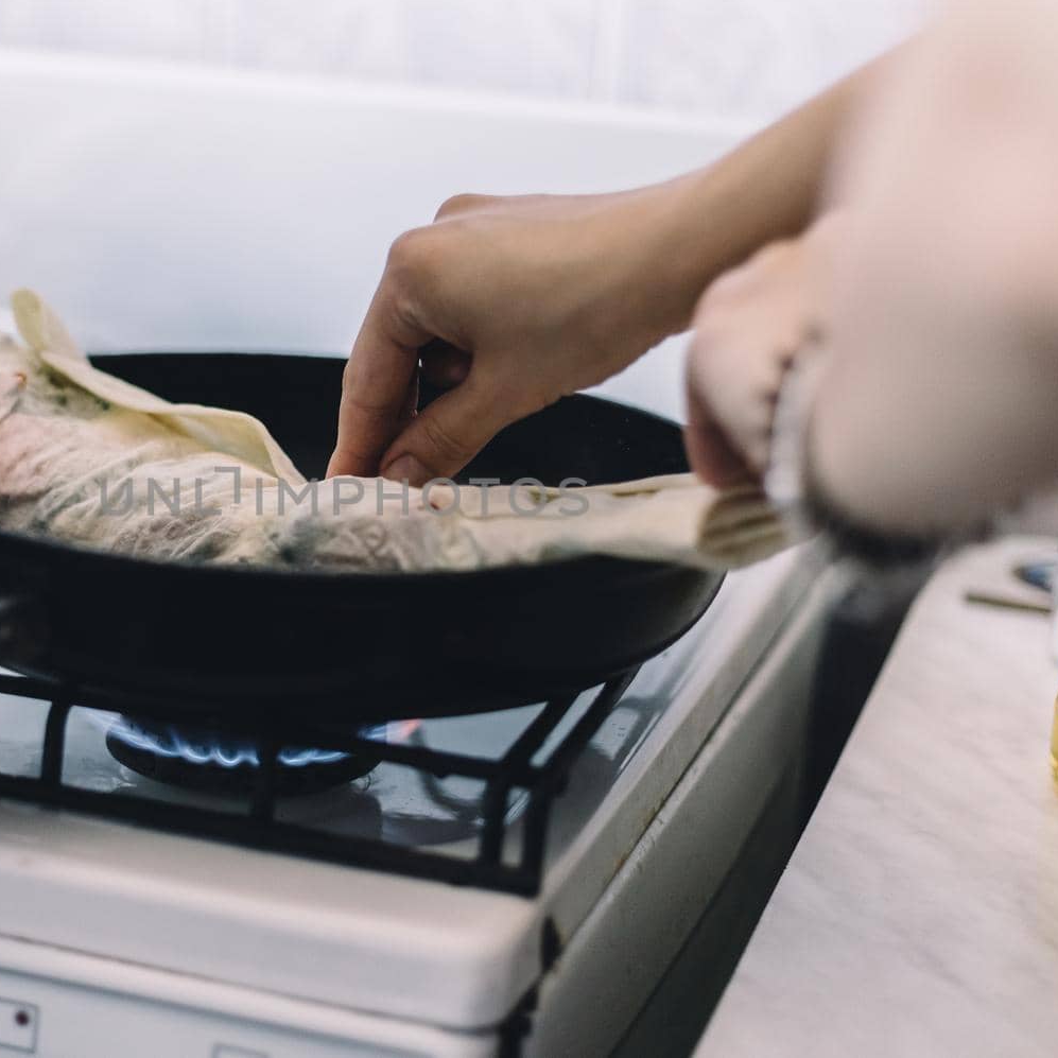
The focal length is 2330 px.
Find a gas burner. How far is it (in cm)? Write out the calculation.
Location: (227, 758)
Opposite edges: (105, 744), (374, 768)
Span in pixels = sqrt((374 - 105)^2 + (768 - 744)^2) = 270 px
Physical span ≈ 7.8 cm
Distance from the camera = focal length * physical span / span in pixels = 2330 * 7.8 / 270 = 67.3 cm
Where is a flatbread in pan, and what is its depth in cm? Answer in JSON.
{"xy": [252, 483], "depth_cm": 70.9}
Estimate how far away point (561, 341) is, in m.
0.664
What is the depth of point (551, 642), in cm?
62.1
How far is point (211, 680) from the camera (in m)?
0.611
